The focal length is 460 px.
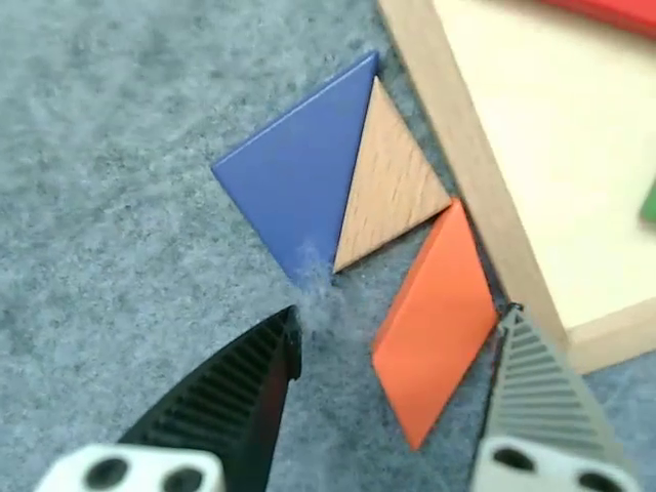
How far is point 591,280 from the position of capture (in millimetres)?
119

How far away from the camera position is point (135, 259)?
0.13 m

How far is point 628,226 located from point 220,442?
10.6 cm

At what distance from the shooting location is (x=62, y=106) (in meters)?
0.12

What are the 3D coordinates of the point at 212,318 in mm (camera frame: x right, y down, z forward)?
(-34, 21, 136)

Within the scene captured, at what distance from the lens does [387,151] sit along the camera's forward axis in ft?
0.35

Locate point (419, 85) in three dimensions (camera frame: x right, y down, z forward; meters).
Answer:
(0.020, -0.035, 0.102)

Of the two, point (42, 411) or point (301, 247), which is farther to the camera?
point (42, 411)

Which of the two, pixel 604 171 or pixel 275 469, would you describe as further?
pixel 275 469

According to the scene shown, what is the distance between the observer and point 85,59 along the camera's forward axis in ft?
0.38

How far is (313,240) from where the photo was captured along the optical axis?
115 mm

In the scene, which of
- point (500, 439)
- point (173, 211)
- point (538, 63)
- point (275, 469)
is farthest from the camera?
point (275, 469)

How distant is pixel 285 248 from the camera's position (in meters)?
0.12

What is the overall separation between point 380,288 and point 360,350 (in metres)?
0.02

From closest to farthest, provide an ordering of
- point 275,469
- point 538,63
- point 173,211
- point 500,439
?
1. point 500,439
2. point 538,63
3. point 173,211
4. point 275,469

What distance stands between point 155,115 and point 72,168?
2.8cm

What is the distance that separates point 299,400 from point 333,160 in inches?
3.00

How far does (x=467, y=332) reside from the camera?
0.392ft

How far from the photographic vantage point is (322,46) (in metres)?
0.11

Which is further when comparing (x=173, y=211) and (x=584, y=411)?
(x=173, y=211)

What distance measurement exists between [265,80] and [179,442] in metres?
0.08

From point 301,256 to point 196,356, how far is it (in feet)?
0.17

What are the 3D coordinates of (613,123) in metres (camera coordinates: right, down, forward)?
(0.066, -0.028, 0.107)
